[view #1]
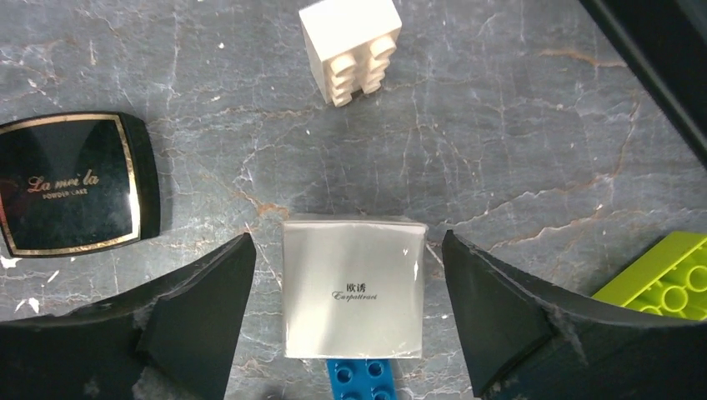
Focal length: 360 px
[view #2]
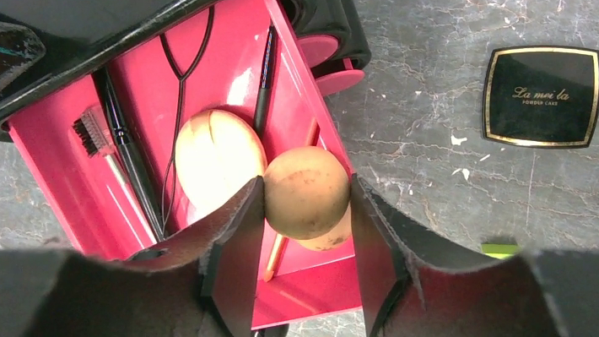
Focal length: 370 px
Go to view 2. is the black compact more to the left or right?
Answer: right
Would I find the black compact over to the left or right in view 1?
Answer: left
